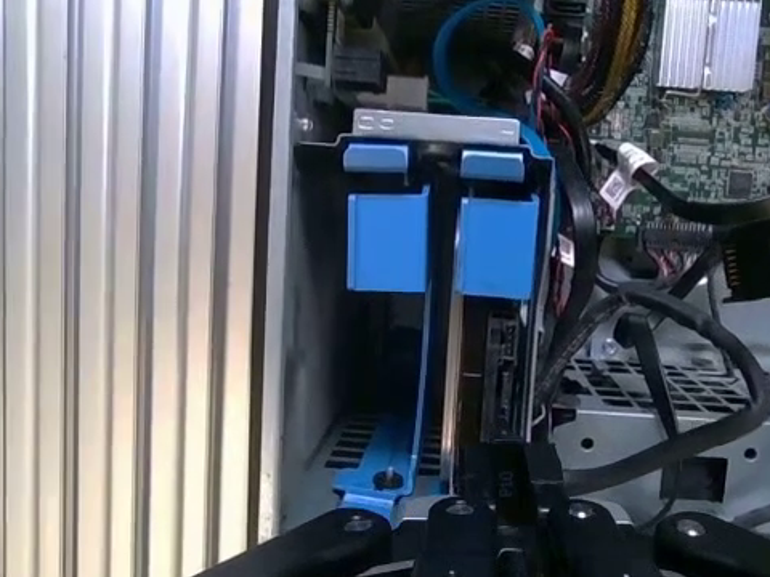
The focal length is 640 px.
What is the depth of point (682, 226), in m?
0.298
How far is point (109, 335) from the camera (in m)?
0.330
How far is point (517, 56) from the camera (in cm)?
23.5
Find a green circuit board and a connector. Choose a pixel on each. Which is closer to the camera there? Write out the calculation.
Green circuit board: pixel (722, 146), depth ≈ 29.8 cm
Connector: pixel (762, 254), depth ≈ 11.1 cm
Comparison: 11.1 < 29.8
Closer to the camera: connector
